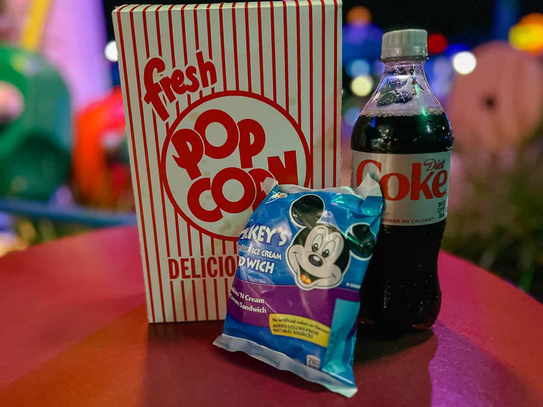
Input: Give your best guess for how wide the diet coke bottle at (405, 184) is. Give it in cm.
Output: 6.6 cm
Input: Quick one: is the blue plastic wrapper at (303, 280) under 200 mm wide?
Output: yes
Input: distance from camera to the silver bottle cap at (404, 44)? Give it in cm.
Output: 39.8 cm
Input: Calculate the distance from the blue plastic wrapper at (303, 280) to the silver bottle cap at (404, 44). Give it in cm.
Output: 17.2 cm
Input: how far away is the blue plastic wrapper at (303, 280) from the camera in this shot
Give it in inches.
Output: 15.4 in
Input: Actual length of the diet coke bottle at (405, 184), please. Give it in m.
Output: 0.211 m
